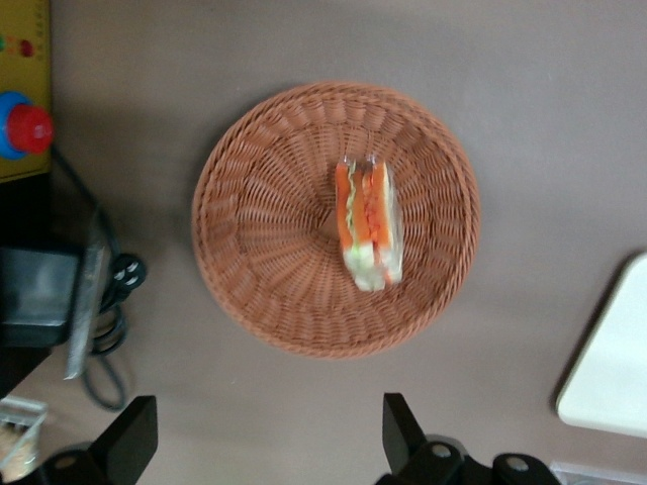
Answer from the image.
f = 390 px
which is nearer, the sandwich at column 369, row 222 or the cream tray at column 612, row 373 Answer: sandwich
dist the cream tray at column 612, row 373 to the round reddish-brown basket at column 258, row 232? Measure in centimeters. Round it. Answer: 51
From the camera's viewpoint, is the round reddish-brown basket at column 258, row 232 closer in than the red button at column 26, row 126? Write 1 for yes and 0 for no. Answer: 0
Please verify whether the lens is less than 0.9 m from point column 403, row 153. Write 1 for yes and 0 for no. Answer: 1
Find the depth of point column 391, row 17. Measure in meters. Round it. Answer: 0.38
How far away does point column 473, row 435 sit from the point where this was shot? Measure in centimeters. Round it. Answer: 57
